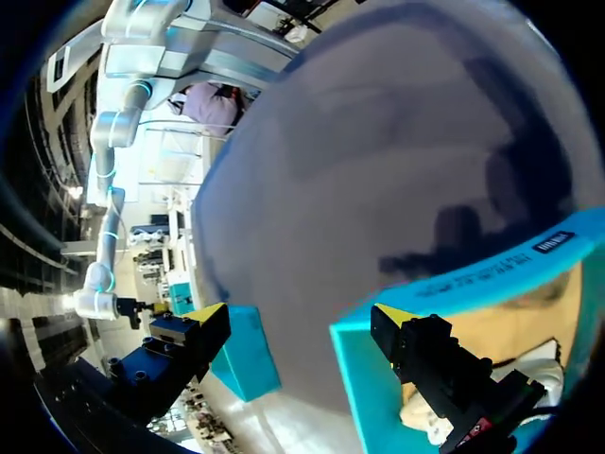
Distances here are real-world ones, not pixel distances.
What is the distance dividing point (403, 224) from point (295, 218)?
0.772 feet

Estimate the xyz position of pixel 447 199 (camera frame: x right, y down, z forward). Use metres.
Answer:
(0.202, -0.045, 0.219)

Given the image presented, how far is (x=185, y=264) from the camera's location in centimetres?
153.5

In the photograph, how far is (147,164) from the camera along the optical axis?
2855 millimetres

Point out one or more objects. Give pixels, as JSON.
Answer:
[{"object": "beige shoe", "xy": [416, 417]}]

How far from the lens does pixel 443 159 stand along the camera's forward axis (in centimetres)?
21.6

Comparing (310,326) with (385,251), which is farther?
(310,326)

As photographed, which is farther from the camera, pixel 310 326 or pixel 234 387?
pixel 234 387

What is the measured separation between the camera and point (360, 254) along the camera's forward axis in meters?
0.326

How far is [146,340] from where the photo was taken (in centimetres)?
5.6

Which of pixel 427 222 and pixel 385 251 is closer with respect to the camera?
pixel 427 222

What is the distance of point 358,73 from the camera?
11.57 inches

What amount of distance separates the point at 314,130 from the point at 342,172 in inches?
4.99

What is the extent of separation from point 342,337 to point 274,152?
1.466 ft

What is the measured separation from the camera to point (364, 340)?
214mm

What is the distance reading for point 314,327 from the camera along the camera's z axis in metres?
0.406

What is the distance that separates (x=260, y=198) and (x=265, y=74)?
25.48 inches

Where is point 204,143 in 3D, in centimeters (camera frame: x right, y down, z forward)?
(-167.9, -153.7, 295.4)
